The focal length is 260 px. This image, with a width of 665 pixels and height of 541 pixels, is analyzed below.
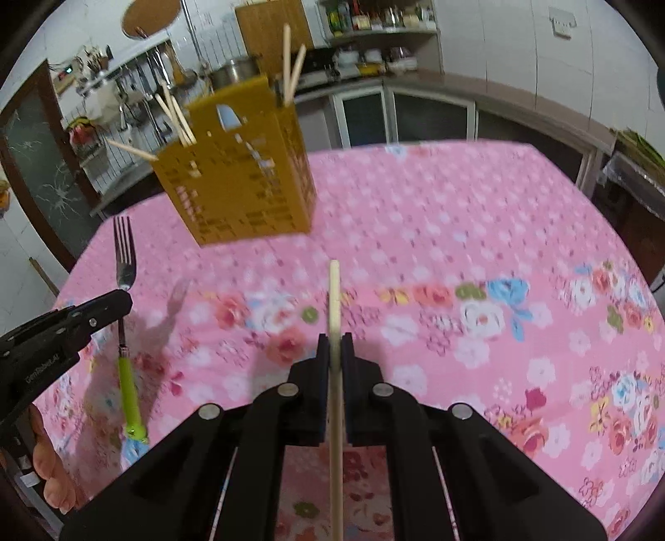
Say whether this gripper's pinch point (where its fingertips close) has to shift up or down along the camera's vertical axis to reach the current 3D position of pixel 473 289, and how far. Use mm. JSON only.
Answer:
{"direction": "up", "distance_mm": 24}

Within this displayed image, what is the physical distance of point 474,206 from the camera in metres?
0.25

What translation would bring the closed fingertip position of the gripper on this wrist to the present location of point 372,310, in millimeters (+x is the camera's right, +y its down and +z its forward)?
(28, -9, 63)

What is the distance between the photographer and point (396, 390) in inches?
3.07

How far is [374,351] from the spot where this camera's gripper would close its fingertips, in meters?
0.05

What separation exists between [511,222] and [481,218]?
0.04 metres

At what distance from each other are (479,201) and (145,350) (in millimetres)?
402

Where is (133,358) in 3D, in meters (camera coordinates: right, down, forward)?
(-0.209, 0.088, 0.196)

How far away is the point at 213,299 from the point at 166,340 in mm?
66

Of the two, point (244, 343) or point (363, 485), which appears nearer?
point (363, 485)

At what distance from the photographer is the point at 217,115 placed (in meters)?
0.23

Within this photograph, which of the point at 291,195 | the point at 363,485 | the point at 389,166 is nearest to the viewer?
the point at 363,485

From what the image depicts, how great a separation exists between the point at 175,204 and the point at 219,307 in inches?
5.37

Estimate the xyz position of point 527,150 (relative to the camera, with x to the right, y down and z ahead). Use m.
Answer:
(0.355, -0.224, 0.327)

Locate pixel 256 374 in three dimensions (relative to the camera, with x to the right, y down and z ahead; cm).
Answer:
(-5.7, 7.5, 17.4)

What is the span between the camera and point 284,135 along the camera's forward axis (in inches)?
7.87

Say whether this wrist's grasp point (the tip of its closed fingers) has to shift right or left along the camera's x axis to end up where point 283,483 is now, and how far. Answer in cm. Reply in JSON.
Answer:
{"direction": "left", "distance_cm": 3.2}

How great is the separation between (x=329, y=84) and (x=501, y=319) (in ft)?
4.12

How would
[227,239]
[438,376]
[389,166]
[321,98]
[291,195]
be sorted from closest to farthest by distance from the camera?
1. [438,376]
2. [291,195]
3. [227,239]
4. [389,166]
5. [321,98]

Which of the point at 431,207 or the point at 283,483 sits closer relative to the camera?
the point at 283,483

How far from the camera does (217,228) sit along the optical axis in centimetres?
27.1

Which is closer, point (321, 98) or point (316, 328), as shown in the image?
point (316, 328)

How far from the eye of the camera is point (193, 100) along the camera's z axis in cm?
106.4

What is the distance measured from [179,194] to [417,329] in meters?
0.27

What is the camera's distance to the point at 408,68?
1214 millimetres

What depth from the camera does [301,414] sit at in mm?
71

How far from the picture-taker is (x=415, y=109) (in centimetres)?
100.2
